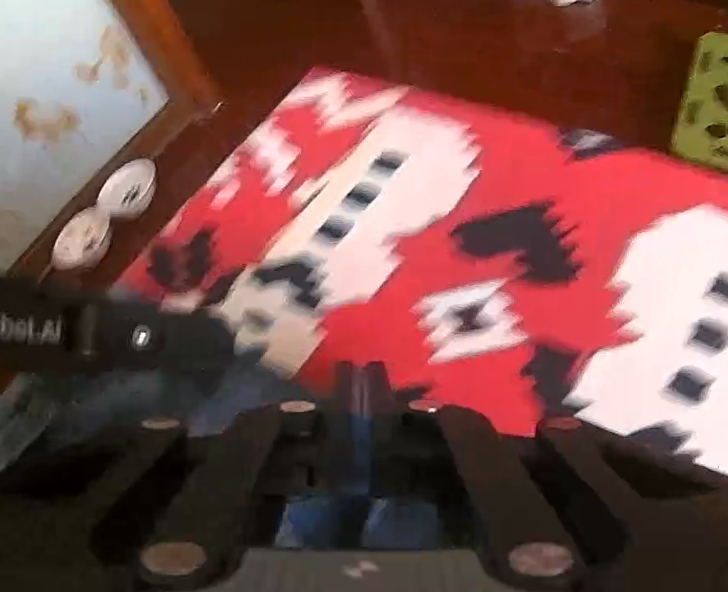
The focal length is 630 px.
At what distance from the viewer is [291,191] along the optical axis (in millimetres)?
240

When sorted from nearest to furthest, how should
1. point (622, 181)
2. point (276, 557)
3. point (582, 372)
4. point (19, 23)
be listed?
point (276, 557) < point (582, 372) < point (622, 181) < point (19, 23)

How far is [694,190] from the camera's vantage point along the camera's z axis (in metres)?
0.187

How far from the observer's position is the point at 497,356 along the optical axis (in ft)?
0.585

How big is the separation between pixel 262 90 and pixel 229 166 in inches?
40.99

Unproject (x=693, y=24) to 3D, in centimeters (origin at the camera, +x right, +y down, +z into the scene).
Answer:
(62.5, -49.2, 97.2)

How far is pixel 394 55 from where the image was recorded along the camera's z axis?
1.162 metres

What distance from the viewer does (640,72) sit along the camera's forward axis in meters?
0.945

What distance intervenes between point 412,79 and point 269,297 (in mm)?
985

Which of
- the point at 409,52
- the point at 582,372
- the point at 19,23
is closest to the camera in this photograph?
the point at 582,372

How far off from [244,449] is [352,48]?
4.103 ft

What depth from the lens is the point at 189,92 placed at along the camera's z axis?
3.885 feet

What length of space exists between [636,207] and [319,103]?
5.73 inches

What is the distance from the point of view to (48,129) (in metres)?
1.011

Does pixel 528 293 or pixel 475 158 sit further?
pixel 475 158

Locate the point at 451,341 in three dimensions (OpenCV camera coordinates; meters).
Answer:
(0.026, 0.014, 0.185)

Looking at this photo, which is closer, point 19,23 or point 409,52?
point 19,23

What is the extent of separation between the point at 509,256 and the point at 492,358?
3.7cm

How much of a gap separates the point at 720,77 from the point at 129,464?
97.2 centimetres

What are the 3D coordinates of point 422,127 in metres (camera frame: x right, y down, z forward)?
(0.023, -0.066, 0.239)

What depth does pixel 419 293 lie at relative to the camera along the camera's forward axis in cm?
19.7

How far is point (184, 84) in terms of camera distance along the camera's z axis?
116.9cm
